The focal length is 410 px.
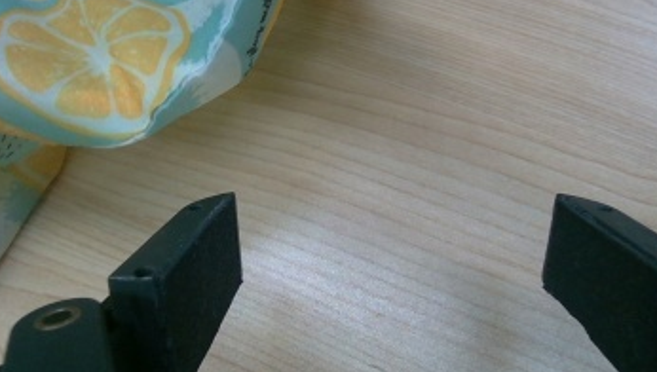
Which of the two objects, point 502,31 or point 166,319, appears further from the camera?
point 502,31

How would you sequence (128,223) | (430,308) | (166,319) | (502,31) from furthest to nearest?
(502,31) > (128,223) > (430,308) > (166,319)

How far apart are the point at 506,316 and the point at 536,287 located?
0.01m

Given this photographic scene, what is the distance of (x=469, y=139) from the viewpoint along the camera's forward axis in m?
0.15

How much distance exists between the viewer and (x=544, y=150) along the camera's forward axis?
14.3 cm

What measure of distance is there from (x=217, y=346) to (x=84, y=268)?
0.05 meters

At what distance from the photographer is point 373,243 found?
13.3 centimetres

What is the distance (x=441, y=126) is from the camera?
151 mm

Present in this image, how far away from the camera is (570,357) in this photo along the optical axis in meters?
0.11

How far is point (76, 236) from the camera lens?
0.14m

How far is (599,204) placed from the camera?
84 millimetres

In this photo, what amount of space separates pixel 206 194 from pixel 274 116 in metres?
0.04

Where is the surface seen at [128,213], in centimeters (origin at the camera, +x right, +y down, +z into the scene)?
(-6.8, 0.9, 14.6)

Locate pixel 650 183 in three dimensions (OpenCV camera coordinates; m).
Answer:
(0.111, -0.001, 0.134)

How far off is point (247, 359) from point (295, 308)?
0.02m

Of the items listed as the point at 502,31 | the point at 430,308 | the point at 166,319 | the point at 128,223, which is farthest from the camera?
the point at 502,31

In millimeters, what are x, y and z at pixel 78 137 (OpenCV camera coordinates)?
(-75, -15, 130)

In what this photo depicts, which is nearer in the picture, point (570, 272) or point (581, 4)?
point (570, 272)

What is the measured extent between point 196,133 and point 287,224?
0.05 metres

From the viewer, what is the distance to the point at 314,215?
0.14 m

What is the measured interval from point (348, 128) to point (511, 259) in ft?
0.24

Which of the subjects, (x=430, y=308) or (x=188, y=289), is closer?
(x=188, y=289)

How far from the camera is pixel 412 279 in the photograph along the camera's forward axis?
0.13 m
